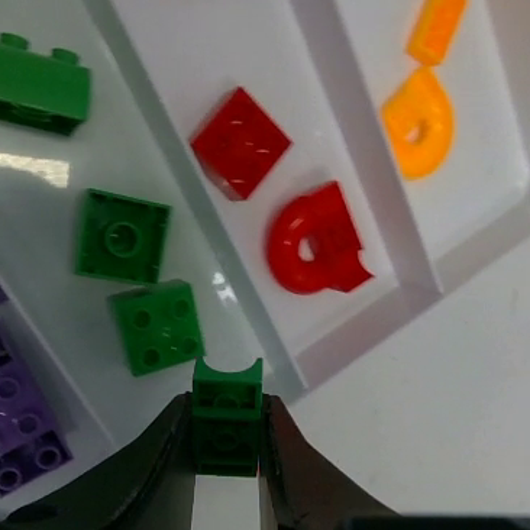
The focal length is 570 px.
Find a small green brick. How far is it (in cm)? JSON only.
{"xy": [225, 394], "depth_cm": 13.1}
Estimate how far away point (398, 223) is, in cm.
26.8
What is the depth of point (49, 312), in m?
0.228
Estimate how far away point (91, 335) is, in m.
0.236
